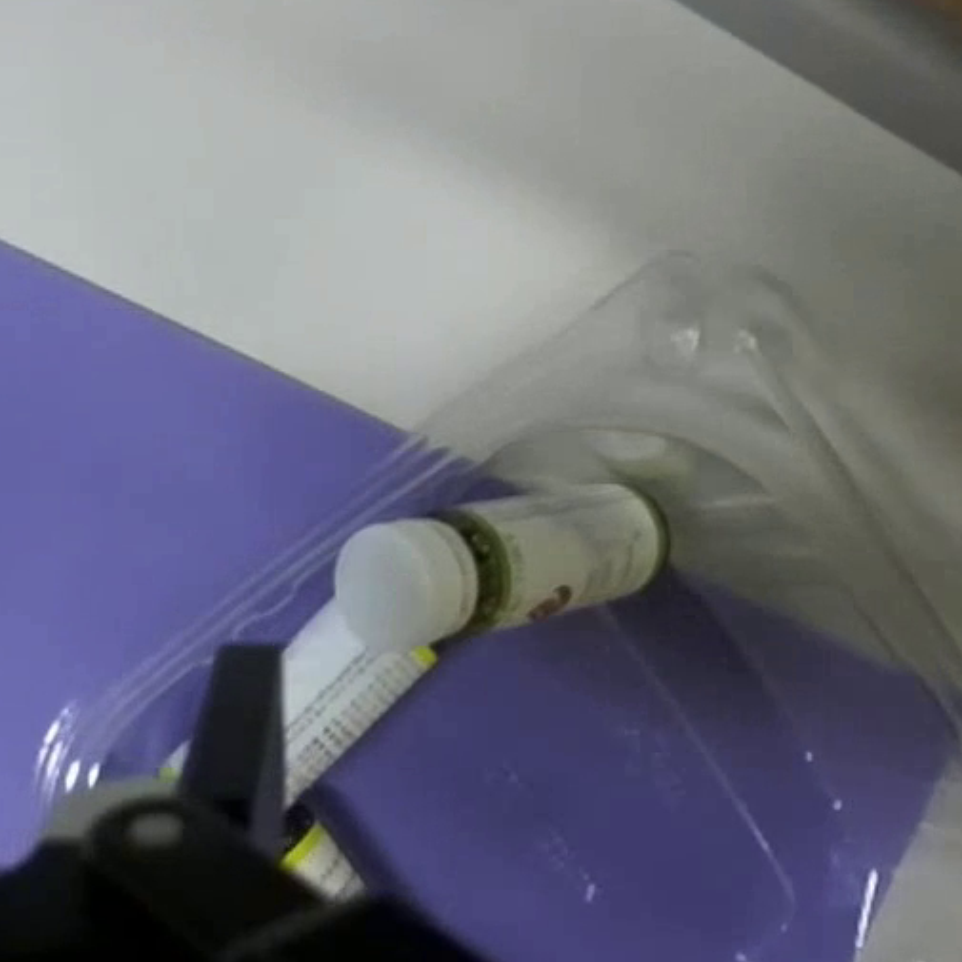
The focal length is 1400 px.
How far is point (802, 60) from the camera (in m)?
0.303
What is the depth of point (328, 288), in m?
0.291
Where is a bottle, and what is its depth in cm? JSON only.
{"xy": [494, 564], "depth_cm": 24.0}
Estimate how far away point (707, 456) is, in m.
0.305
